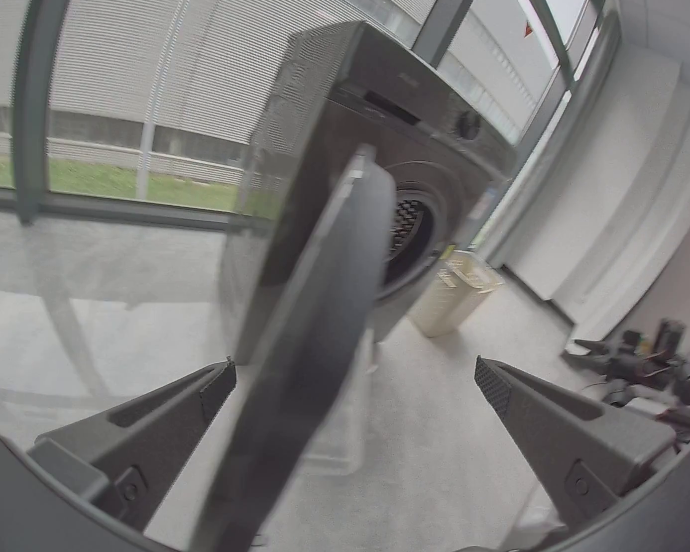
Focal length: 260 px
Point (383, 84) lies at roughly 303mm from the camera.
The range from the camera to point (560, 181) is 1893mm.
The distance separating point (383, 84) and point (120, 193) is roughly 1146mm.
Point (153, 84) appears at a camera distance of 625mm.
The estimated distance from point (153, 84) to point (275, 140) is 705mm.
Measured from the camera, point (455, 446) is 783mm away.
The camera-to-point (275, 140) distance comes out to 445mm.
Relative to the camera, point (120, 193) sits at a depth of 842mm.
